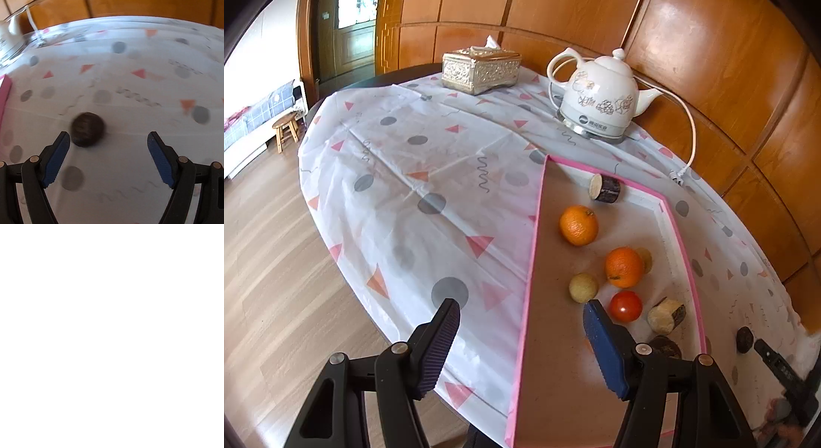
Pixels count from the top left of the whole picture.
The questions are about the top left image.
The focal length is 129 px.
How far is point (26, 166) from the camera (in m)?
0.060
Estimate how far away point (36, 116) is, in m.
0.187
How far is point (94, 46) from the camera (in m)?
0.269
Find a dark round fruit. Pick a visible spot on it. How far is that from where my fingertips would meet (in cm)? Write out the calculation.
Where the fingertips would meet: pixel (109, 133), depth ≈ 12.9 cm
Dark round fruit: pixel (88, 129), depth ≈ 14.0 cm
Forward = object depth − fingertip depth = 14.0 − 12.9 = 1.1 cm
Right of the fingertips ≈ -2.3 cm
Down from the fingertips ≈ -0.1 cm
Straight-line distance = √(forward² + right² + down²) = √(1.1² + (-2.3)² + (-0.1)²) = 2.6 cm
